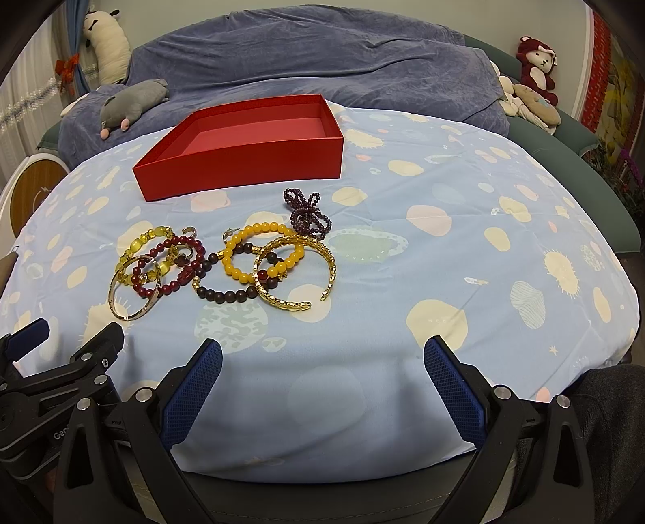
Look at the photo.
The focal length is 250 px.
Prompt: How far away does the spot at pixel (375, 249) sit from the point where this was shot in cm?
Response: ~19.8 cm

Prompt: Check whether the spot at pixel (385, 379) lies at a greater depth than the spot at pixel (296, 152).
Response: No

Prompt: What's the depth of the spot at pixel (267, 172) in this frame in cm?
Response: ~25.0 cm

